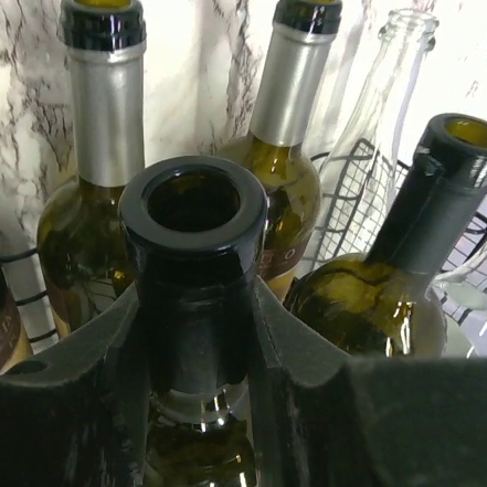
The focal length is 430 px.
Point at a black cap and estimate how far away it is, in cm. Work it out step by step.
Position in the image: (99, 18)
Edge pixels: (60, 19), (143, 19)
Apparent size = 143 - 60 = 83 px
Physical size ~ 2.6 cm
Depth = focal length * physical size / apparent size = 430 * 2.6 / 83 = 13.5 cm
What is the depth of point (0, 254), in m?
0.25
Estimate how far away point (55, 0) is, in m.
0.19
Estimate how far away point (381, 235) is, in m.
0.18
